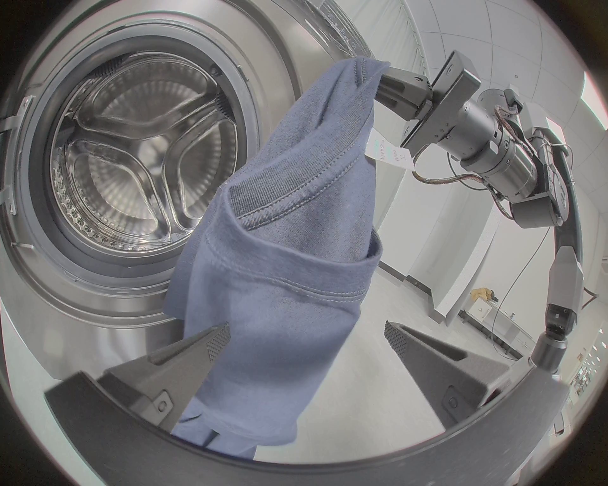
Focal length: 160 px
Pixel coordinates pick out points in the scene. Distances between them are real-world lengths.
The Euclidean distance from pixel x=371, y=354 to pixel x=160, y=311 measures 81.3 centimeters.
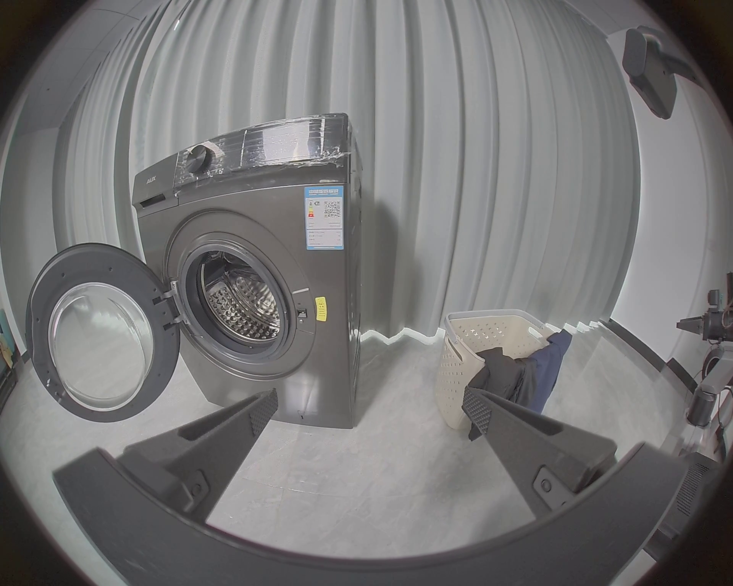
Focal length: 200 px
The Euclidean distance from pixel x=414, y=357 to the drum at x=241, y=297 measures 85.3 centimeters.
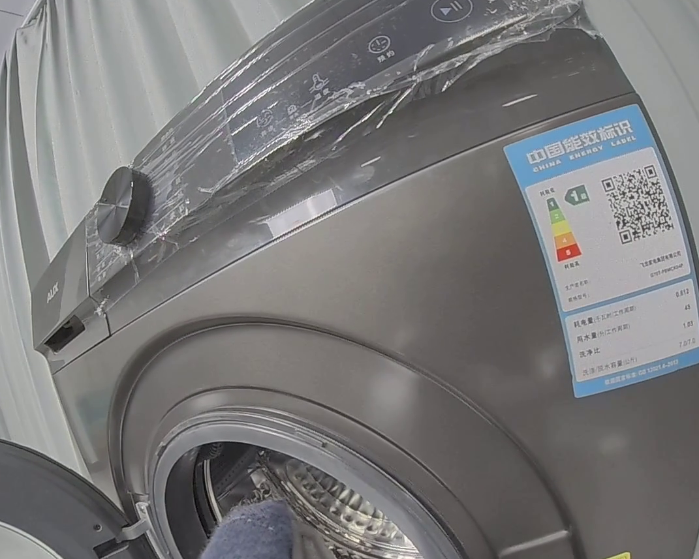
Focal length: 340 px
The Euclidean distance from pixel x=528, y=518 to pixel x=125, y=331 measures 31.4 centimeters.
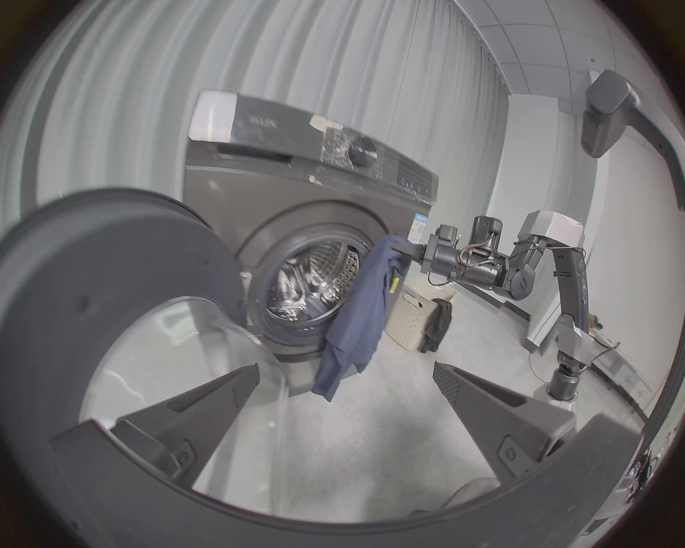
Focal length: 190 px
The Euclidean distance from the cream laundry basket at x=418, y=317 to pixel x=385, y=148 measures 81.6 centimeters.
